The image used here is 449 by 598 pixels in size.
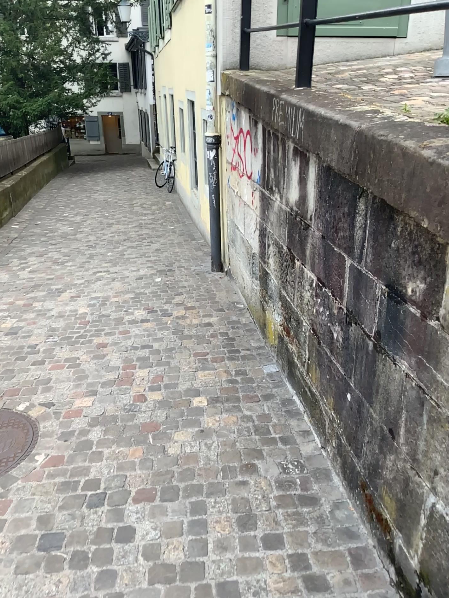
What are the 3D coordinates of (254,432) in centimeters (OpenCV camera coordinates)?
(15, 68, 257)

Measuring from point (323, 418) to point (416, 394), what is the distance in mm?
916

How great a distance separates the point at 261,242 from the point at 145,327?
1.16 meters

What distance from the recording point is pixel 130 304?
4404mm

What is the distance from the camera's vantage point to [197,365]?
3.28 m

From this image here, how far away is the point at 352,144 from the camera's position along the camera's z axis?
1.62 meters

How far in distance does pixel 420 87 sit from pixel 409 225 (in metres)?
1.59

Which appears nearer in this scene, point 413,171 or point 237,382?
point 413,171

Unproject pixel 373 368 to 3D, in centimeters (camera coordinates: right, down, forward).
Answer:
(52, 24, 177)

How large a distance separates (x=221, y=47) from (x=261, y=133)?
66.8 inches

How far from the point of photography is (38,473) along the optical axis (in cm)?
236

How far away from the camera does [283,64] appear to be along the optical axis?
4.34 m

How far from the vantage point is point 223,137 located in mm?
4432

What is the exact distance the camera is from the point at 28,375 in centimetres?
328

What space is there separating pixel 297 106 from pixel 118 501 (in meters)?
1.85

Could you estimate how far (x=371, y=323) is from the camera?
177cm

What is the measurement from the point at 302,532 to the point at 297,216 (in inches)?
56.2

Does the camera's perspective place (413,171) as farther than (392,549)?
No

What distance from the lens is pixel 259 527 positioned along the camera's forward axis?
1.97m

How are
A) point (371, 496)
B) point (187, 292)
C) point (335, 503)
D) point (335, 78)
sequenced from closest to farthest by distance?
point (371, 496) → point (335, 503) → point (335, 78) → point (187, 292)

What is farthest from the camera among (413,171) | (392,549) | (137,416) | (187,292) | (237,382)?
(187,292)

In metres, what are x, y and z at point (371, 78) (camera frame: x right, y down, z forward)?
(0.95, -1.43, 3.26)

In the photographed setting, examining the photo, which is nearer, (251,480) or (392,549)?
(392,549)
